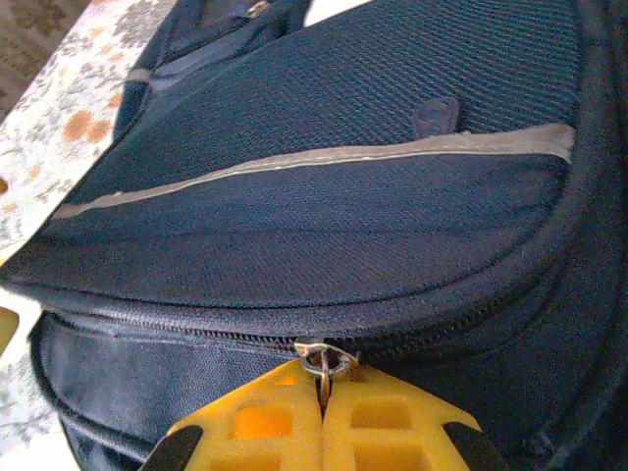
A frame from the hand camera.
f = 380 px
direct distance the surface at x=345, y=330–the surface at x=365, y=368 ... 10 millimetres.
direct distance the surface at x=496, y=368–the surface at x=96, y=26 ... 577 millimetres.
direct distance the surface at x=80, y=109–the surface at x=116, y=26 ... 118 millimetres.
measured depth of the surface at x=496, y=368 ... 100 millimetres.
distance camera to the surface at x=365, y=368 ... 85 millimetres.
